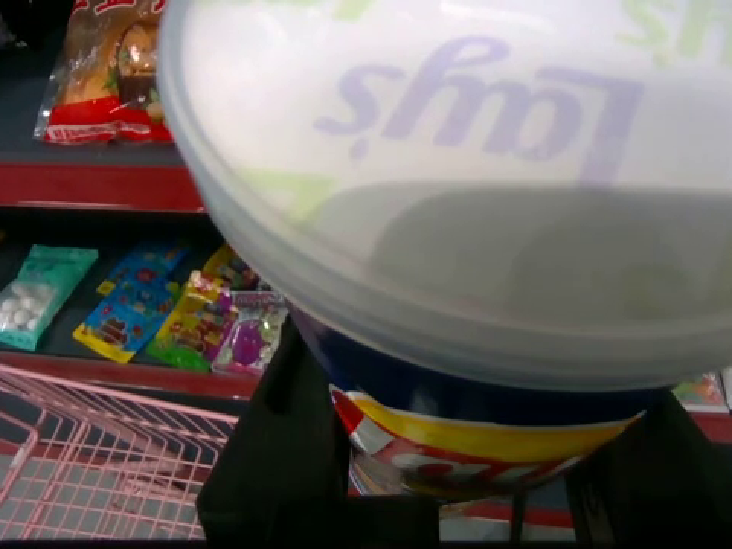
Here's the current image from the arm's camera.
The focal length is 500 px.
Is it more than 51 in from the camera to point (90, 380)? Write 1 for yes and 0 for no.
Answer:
0
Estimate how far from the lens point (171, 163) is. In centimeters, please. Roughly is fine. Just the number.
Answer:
44
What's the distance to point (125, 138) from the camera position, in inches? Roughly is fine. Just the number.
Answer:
18
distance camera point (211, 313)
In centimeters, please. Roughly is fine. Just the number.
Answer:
82
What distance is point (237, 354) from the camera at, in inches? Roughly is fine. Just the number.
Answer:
30
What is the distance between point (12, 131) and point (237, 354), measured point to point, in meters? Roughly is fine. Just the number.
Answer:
0.39
